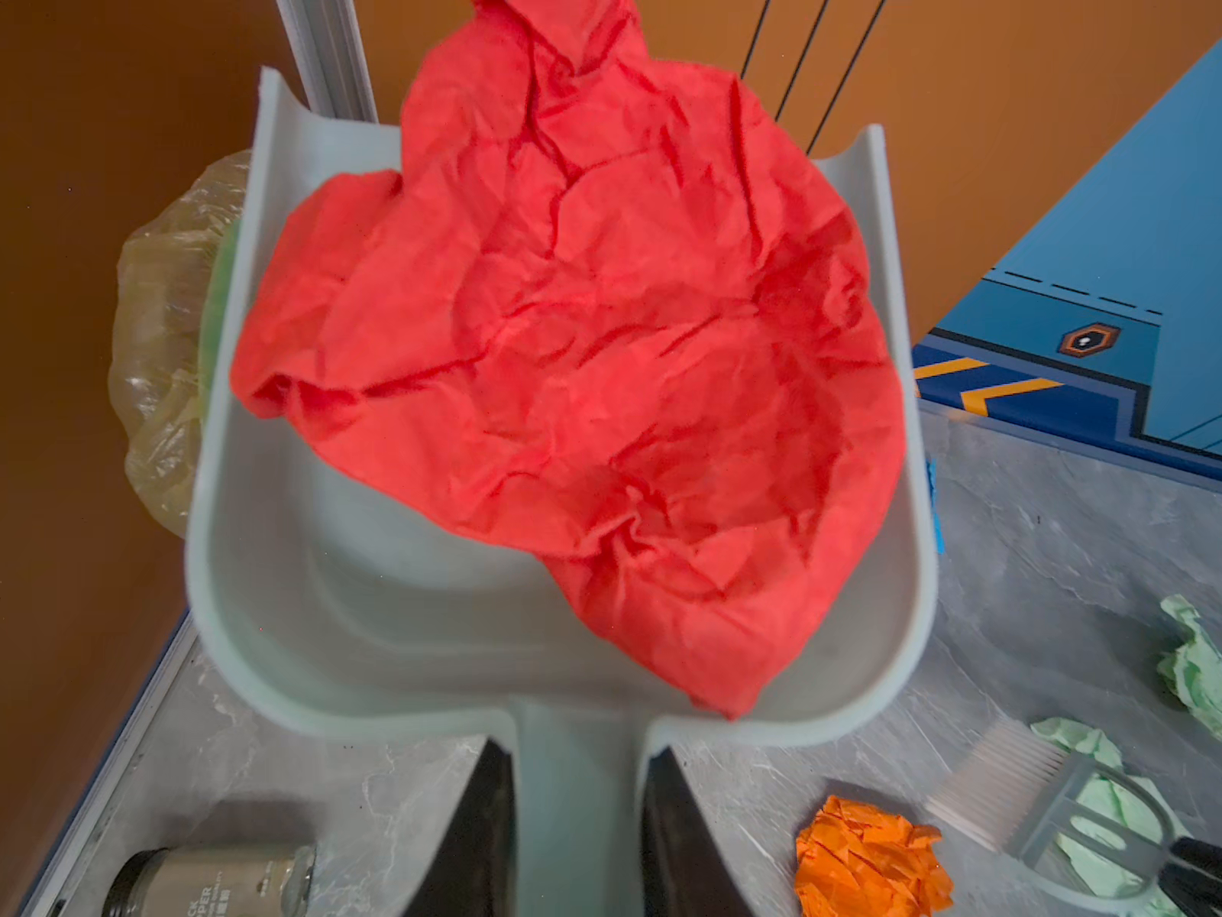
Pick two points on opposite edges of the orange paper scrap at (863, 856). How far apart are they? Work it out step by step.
True size ≈ 10.1 cm
Endpoints: (797, 856), (935, 856)
Apparent size = 935 − 797 = 138 px
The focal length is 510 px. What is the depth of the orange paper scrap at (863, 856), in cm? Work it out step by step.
Distance = focal length × true size ÷ apparent size = 510 × 10.1 ÷ 138 = 37.3 cm
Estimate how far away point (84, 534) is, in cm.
33.2
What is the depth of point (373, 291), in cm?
8.1
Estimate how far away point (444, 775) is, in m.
0.387
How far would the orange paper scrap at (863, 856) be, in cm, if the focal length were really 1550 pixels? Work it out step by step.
Distance = focal length × true size ÷ apparent size = 1550 × 10.1 ÷ 138 = 113.4 cm
